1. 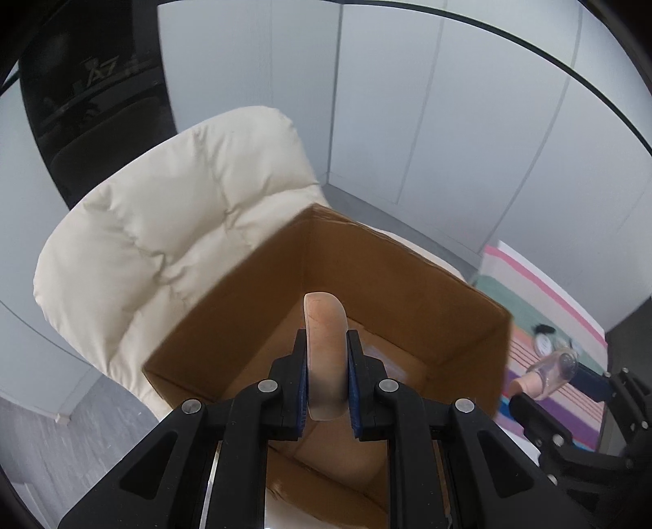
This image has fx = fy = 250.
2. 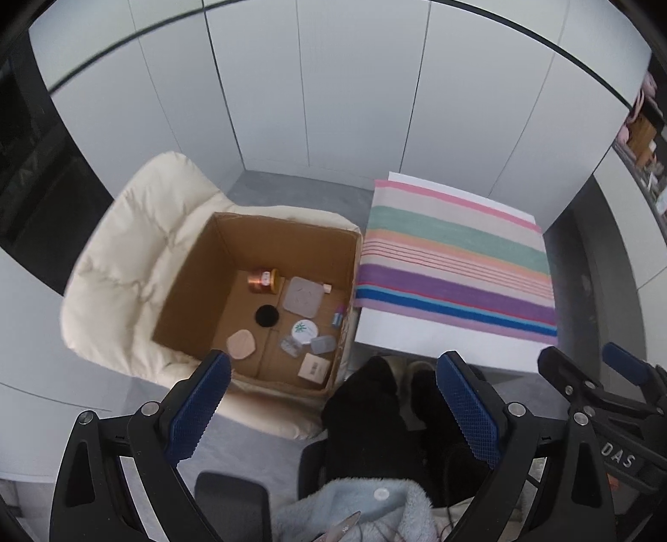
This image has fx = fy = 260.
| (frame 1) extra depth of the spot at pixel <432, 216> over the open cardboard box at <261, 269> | 78 centimeters |
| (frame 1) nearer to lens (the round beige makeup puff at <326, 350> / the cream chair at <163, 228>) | the round beige makeup puff |
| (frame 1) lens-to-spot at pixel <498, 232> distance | 87 centimeters |
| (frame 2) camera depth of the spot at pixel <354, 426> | 36 centimeters |
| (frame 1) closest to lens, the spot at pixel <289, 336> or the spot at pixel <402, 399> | the spot at pixel <402, 399> |
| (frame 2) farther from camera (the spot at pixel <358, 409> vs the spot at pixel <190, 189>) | the spot at pixel <190, 189> |
